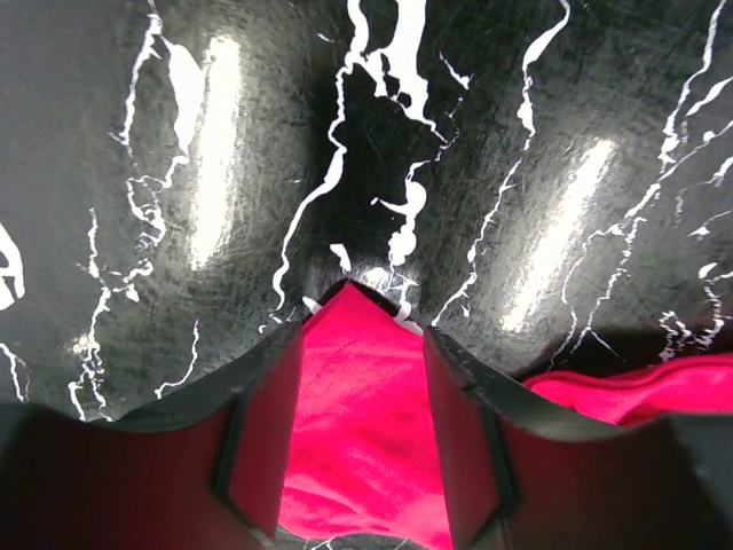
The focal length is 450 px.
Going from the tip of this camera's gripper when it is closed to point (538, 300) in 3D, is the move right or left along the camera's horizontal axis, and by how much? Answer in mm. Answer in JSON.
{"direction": "right", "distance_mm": 61}

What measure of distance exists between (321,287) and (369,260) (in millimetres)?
19

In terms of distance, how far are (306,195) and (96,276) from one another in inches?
3.04

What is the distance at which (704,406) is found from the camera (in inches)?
6.23

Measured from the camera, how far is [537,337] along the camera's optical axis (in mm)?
163

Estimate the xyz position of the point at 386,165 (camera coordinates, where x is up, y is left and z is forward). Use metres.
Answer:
(0.033, -0.005, 0.129)

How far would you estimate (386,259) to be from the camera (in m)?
0.15

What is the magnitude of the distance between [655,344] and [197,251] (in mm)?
168

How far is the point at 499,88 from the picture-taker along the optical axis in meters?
0.12

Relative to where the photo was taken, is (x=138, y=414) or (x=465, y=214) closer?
(x=138, y=414)

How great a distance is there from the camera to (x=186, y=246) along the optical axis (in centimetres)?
14.2

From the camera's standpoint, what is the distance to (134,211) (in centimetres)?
13.6

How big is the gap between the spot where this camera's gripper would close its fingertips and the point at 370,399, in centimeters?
3.5

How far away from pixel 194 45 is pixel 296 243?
0.06m

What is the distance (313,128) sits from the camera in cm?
12.4

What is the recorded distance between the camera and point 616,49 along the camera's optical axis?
0.11m

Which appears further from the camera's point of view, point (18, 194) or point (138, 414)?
point (18, 194)

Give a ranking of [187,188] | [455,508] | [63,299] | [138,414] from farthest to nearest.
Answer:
1. [63,299]
2. [187,188]
3. [455,508]
4. [138,414]

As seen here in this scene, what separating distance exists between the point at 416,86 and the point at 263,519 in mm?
112

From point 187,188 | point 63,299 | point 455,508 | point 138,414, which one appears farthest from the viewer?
point 63,299

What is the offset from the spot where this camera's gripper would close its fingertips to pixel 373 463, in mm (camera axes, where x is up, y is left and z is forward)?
(-53, -4, 27)

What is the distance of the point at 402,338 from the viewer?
160 mm

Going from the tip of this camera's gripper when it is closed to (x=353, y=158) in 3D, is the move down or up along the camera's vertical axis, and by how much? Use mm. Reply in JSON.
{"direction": "up", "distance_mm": 54}

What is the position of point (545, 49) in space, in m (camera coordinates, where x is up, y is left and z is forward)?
(0.059, -0.046, 0.114)

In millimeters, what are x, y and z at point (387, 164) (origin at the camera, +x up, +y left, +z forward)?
(33, -6, 129)

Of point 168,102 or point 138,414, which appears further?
point 168,102

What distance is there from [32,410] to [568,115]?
0.13 metres
